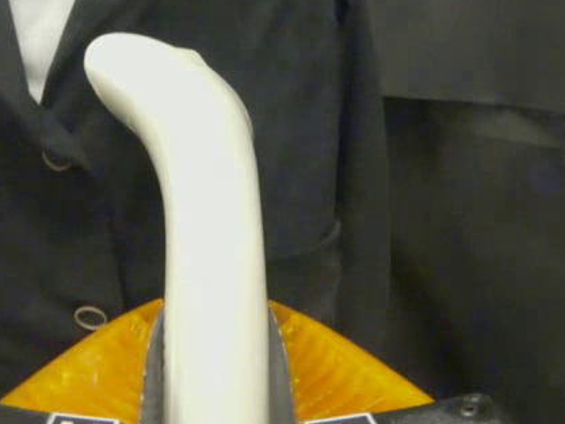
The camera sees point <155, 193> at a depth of 10.0 in.
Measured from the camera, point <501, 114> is 18.7 in away.
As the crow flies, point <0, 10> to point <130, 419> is 8.8 in.
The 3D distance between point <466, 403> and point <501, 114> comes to 19.2 in.
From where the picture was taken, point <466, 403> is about 3.1 in away.
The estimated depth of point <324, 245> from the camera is 11.8 in.
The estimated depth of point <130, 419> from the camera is 3.3 in.
